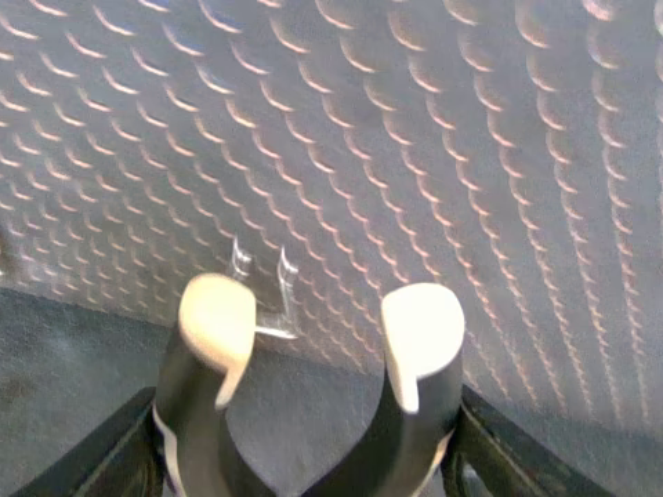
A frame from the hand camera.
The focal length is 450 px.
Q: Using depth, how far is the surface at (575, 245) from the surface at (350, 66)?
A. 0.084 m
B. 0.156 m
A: B
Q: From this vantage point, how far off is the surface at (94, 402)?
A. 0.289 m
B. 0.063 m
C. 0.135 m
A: A
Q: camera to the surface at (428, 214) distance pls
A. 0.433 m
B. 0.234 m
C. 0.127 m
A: B
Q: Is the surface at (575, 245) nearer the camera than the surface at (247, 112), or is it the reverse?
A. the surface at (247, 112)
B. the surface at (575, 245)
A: A
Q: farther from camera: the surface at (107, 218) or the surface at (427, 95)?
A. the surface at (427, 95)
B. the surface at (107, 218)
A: B
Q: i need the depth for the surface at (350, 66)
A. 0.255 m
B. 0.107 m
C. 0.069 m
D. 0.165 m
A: D
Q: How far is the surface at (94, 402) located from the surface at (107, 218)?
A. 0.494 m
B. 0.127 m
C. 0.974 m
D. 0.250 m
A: B
